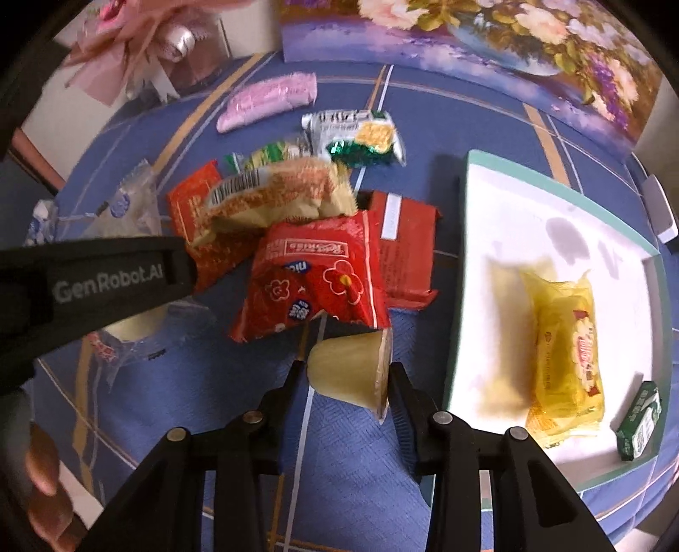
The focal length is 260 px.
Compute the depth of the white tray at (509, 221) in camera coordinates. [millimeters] 163 millimeters
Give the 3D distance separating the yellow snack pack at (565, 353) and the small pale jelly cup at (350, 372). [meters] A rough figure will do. 0.11 meters
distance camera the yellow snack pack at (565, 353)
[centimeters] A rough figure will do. 10 centimeters
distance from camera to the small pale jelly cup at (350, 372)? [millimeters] 110 millimeters
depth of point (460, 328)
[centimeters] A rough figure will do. 12 centimeters
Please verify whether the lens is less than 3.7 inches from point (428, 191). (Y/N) N
